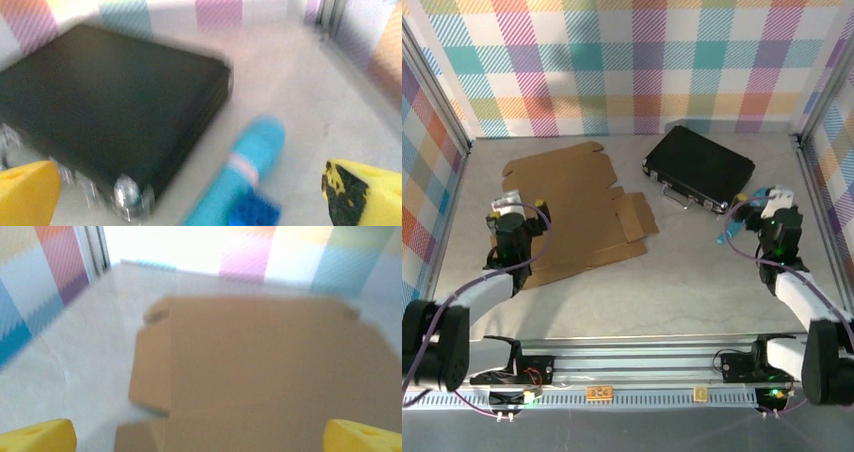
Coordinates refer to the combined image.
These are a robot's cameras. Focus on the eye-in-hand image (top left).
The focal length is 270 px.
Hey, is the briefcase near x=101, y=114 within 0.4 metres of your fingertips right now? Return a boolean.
true

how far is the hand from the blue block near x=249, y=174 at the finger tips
6.6 inches from the fingertips.

